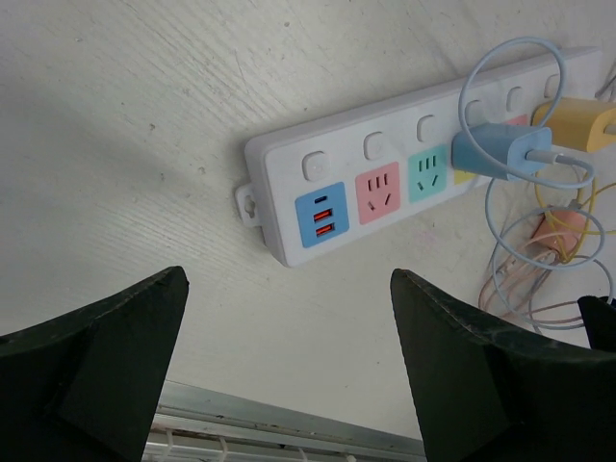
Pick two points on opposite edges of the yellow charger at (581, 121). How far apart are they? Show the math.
Physical span ~ 3.5 cm
Edges: (579, 149), (583, 100)
Apparent span = sqrt((583 - 579)**2 + (149 - 100)**2) = 49 px
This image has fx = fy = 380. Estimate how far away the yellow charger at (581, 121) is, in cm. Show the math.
Distance = focal length * physical span / apparent span = 380 * 3.5 / 49 = 27.1 cm
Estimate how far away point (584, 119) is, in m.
0.256
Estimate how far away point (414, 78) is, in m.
0.259
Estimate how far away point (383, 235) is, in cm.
30.0
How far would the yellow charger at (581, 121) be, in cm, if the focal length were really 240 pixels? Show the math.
Distance = focal length * physical span / apparent span = 240 * 3.5 / 49 = 17.1 cm
